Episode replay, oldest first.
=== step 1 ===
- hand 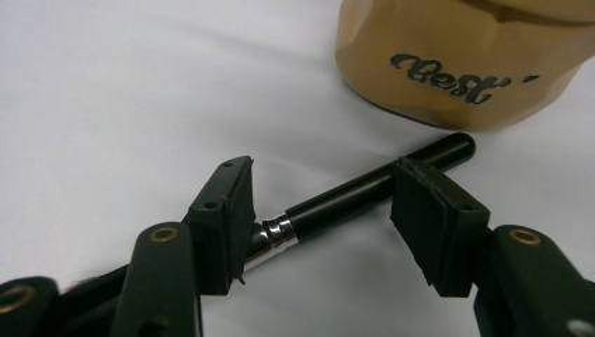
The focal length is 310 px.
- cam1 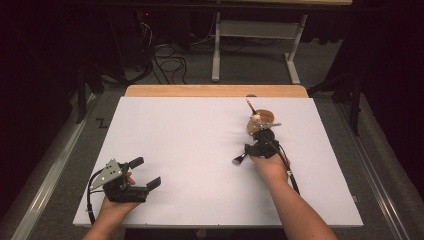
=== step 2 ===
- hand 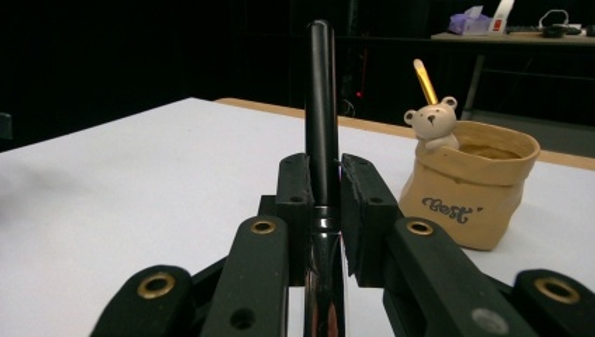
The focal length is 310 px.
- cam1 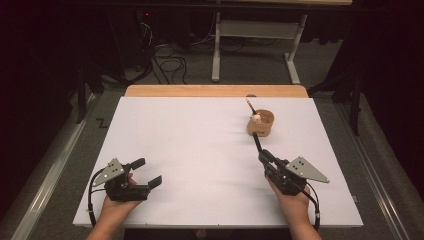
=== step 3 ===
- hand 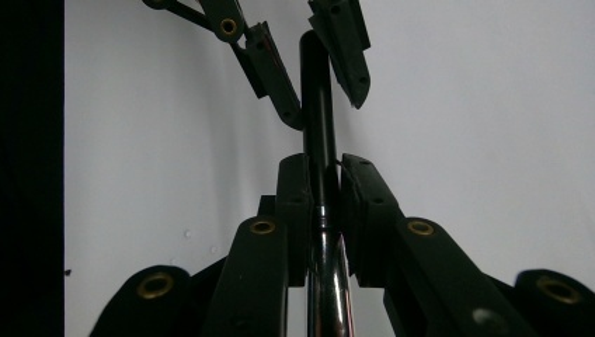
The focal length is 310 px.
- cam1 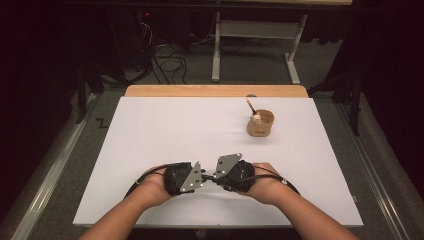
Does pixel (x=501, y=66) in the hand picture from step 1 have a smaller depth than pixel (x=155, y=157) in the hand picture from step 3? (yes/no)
yes

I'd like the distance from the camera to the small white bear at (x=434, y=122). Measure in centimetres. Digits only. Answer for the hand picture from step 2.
20.4

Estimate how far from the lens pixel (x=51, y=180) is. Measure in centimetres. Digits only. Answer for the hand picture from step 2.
34.8

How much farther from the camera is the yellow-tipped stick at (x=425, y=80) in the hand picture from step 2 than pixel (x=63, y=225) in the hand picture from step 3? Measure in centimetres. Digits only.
10.2

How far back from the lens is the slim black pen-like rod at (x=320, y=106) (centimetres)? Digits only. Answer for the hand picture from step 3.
10.1

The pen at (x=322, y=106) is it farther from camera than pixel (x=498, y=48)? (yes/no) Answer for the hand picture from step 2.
no

